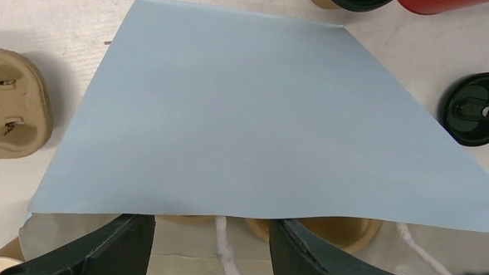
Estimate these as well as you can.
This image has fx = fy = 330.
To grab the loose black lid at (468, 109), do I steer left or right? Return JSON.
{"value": "right"}
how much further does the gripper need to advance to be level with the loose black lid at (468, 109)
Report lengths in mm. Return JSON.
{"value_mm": 243}
